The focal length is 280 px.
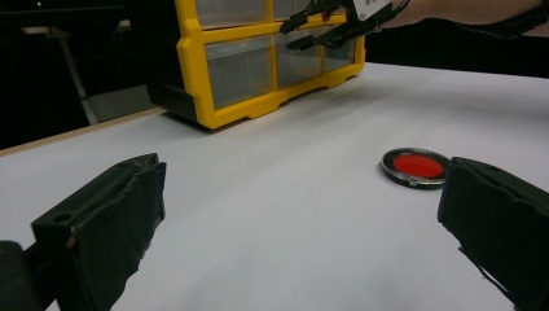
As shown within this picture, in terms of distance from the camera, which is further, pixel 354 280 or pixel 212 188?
pixel 212 188

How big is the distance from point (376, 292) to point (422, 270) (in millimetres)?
34

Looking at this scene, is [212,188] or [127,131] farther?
[127,131]

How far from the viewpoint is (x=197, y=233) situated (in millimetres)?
199

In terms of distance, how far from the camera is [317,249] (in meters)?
0.18

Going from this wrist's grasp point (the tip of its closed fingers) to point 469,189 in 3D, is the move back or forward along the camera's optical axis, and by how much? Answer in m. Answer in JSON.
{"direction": "back", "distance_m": 0.033}

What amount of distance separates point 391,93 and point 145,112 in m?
0.41

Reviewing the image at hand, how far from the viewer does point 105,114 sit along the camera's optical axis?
4.994 feet

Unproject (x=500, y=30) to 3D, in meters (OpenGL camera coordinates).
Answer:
(0.298, 0.163, -0.365)

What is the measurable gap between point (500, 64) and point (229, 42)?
0.65 meters

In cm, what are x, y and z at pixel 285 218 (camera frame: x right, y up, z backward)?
(0.9, -4.7, -20.9)

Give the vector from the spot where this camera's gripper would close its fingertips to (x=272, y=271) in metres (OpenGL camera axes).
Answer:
(-0.011, -0.063, -0.055)

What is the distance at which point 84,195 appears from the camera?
0.214 ft

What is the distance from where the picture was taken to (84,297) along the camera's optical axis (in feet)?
0.19

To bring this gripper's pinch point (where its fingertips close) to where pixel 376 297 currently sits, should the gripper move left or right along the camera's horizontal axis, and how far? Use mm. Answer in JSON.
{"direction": "right", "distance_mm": 44}

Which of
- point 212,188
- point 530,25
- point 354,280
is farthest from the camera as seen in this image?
point 530,25

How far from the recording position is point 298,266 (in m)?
0.17

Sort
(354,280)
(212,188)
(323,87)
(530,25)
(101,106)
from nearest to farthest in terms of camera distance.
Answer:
1. (354,280)
2. (212,188)
3. (530,25)
4. (323,87)
5. (101,106)

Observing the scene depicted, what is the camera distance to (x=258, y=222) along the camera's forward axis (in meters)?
0.21

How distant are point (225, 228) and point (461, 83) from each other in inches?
20.18

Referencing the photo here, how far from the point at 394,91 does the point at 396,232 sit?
1.162ft

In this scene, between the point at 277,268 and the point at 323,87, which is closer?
the point at 277,268

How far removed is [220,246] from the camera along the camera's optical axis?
0.19 m

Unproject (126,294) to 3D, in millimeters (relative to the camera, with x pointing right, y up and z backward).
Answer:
(-83, -79, -158)

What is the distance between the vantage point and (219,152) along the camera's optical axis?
30.9 centimetres

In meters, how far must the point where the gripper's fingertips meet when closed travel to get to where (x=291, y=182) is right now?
0.14

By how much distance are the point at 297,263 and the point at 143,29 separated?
0.35 meters
